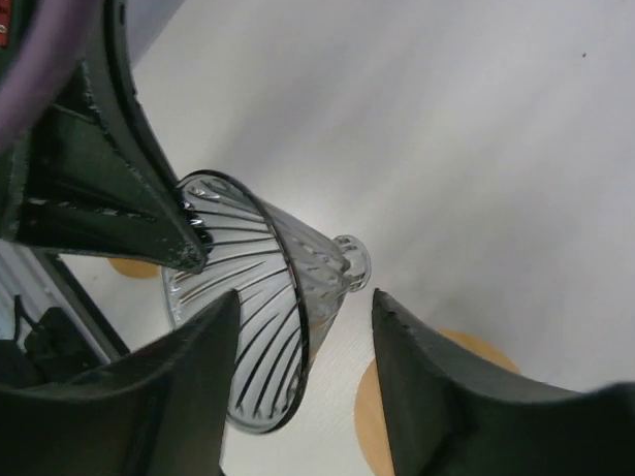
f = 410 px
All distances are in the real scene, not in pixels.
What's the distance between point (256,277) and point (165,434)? 13.9cm
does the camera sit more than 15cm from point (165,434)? no
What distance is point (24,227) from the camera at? 15.9cm
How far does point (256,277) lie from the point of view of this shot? 20.3cm
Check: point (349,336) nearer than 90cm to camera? yes
